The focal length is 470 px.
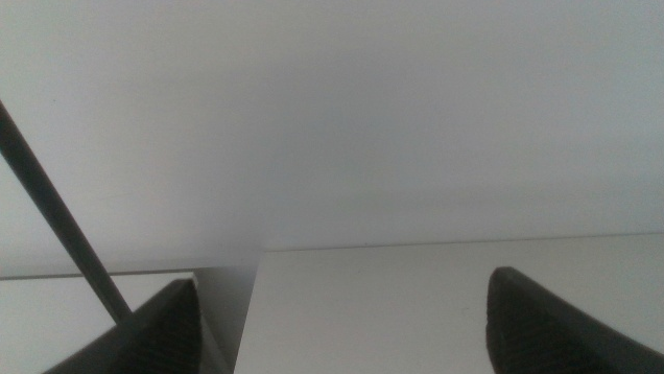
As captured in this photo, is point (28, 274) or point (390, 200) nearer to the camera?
point (390, 200)

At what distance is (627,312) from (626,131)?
0.707 feet

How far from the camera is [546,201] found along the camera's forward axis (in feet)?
2.080

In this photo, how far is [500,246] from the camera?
66.8 cm

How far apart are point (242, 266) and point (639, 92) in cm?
57.3

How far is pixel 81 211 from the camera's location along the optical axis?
67.8 cm

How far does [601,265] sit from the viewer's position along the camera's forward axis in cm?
61.6

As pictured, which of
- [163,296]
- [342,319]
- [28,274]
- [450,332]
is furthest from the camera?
[28,274]

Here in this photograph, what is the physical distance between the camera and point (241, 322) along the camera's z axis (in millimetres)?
815

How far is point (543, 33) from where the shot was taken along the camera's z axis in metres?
0.505

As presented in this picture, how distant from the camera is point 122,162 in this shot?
2.052 ft

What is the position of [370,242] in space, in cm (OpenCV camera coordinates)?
(5.6, 8.2, 69.4)

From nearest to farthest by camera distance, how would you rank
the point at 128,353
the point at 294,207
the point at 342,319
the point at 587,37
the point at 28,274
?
the point at 128,353, the point at 587,37, the point at 342,319, the point at 294,207, the point at 28,274

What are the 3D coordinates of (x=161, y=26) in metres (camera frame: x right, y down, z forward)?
(-0.185, -0.174, 0.517)

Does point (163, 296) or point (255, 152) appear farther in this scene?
point (255, 152)

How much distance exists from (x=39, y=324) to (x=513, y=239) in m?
0.686

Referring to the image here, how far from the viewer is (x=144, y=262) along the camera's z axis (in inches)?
29.08

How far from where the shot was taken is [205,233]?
2.287 ft

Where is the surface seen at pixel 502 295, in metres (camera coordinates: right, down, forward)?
(0.039, 0.025, 0.108)

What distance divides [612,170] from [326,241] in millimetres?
389

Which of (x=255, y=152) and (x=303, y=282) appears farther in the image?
(x=303, y=282)

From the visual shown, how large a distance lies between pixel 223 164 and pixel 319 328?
0.247 meters

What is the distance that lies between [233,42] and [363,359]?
398mm
